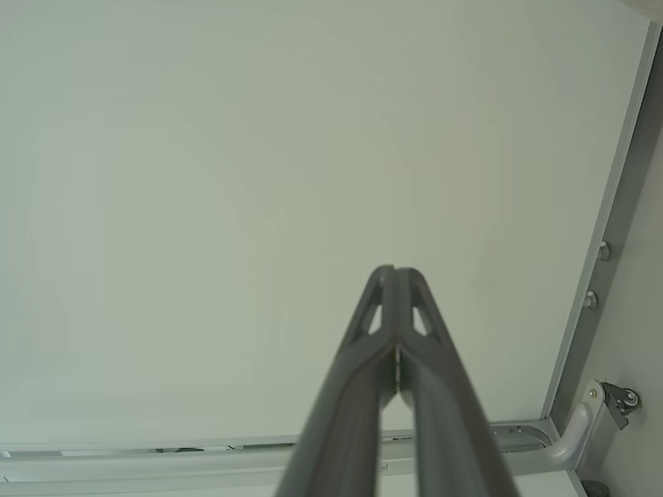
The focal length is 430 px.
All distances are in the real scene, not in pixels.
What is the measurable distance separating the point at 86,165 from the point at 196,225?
170 millimetres

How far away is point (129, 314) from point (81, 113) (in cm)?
33.7

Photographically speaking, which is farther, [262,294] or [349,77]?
[262,294]

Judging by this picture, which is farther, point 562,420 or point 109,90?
point 562,420

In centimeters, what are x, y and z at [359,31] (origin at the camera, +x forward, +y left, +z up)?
(54.9, -3.7, 28.2)

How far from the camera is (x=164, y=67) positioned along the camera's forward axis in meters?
0.585

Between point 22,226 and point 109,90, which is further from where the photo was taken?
point 22,226

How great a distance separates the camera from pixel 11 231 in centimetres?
70.0

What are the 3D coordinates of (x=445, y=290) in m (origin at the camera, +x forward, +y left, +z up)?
(0.730, -0.199, -0.073)

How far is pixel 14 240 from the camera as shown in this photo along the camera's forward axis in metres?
0.707

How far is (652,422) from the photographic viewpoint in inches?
24.82

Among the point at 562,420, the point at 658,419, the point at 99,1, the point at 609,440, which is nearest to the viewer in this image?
the point at 99,1

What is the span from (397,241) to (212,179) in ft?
0.975

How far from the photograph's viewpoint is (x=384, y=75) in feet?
1.878

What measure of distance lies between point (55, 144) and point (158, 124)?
149 millimetres

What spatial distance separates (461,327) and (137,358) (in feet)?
1.949

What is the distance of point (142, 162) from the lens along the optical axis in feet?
2.118

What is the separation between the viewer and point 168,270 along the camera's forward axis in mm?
727

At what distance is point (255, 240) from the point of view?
698 mm

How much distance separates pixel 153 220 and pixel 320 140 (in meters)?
0.285

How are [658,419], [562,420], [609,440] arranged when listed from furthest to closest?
[562,420]
[609,440]
[658,419]

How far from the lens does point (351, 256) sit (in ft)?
2.323

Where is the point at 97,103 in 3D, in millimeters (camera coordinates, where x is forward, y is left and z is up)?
(611, 315, 197)
